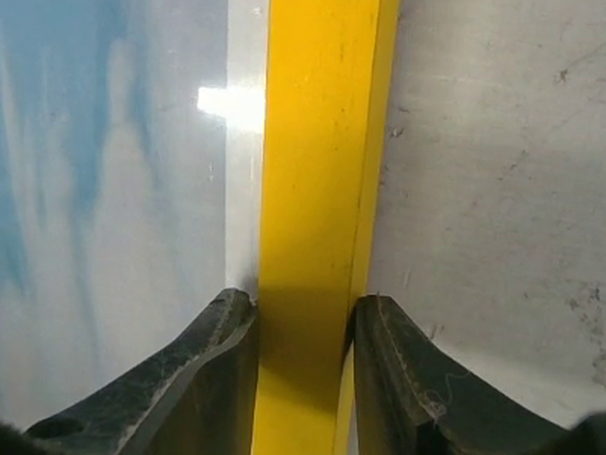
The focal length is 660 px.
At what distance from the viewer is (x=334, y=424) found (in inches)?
5.99

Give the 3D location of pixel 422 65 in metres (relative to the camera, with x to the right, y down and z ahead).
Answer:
(0.025, -0.034, 0.136)

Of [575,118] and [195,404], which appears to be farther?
[575,118]

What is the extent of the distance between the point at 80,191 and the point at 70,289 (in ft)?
0.104

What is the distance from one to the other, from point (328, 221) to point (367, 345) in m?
0.031

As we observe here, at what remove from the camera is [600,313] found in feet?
0.481

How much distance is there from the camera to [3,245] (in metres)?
0.186

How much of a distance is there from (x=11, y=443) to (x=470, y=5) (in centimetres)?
11.9

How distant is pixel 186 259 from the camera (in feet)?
0.566

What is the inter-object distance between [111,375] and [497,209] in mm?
124

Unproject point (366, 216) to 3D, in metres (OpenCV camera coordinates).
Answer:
(0.013, -0.002, 0.137)

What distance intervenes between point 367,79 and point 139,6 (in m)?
0.059

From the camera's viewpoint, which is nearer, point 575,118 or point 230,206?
point 575,118

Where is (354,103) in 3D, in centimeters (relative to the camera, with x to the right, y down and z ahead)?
(1.0, -2.3, 12.3)

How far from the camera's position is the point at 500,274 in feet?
0.492

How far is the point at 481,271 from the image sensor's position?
0.151 m

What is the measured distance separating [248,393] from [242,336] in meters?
0.017

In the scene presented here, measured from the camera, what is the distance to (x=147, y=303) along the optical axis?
0.598 ft

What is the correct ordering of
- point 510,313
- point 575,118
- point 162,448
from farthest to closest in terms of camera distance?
point 510,313 → point 575,118 → point 162,448

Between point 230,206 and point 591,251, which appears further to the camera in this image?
point 230,206

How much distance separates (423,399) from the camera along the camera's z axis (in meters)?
0.082

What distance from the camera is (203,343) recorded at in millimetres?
105

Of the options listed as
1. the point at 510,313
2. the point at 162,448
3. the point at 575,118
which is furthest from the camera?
the point at 510,313
